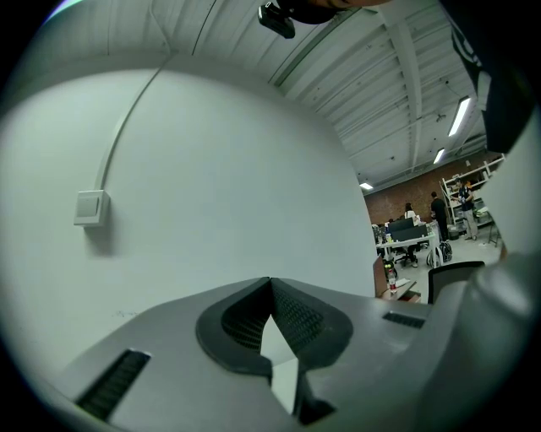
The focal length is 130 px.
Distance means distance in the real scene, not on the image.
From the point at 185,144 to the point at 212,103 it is 32.6 cm.
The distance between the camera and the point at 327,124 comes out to 145.9 cm.
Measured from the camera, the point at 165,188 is 30.7 cm away.
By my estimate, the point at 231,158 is 46.4 cm from the camera.
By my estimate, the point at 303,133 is 90.4 cm from the camera.
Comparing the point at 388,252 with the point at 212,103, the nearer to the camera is the point at 212,103.
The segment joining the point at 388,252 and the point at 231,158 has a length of 432.1 cm.
